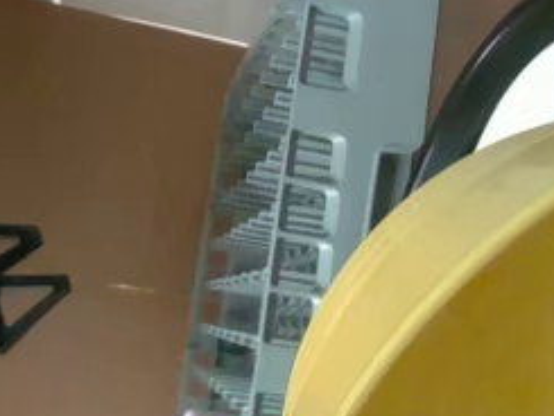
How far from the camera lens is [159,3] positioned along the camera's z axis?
1.104 m

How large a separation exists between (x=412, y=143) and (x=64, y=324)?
658 mm

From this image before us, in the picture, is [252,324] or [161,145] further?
[161,145]

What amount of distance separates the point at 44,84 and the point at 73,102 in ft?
0.153

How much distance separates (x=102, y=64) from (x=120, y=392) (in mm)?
470

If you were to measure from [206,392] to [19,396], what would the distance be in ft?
0.887

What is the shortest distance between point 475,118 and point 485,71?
3.6cm

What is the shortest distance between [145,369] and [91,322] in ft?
0.343

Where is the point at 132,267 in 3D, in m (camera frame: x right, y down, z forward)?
(-0.209, 0.087, 1.060)

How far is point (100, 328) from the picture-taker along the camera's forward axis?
1043 mm

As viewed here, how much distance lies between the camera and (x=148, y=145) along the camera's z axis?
1066 millimetres

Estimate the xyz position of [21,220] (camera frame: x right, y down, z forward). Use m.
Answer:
(-0.356, 0.018, 1.021)

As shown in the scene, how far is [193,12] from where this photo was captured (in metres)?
1.124

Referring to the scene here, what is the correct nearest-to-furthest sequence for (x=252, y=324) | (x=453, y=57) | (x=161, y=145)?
(x=453, y=57)
(x=252, y=324)
(x=161, y=145)

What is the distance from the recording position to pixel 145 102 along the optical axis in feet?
3.497

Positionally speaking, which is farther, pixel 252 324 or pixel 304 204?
pixel 252 324

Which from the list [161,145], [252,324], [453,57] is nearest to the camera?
[453,57]

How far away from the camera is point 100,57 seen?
3.447 ft

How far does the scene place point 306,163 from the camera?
54.3 centimetres

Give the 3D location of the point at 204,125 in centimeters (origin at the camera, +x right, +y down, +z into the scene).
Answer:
(-10.7, -12.1, 108.4)

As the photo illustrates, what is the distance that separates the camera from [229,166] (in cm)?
101.0

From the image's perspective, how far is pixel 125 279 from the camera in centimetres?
105.6
